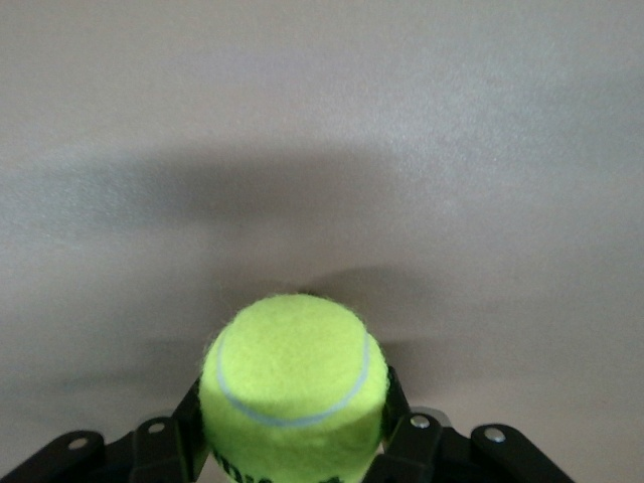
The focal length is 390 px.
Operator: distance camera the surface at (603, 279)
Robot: 157 mm.
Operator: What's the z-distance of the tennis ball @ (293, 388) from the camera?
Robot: 111 mm.
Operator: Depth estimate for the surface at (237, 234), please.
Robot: 159 mm.
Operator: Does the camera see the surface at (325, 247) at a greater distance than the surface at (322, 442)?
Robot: Yep.
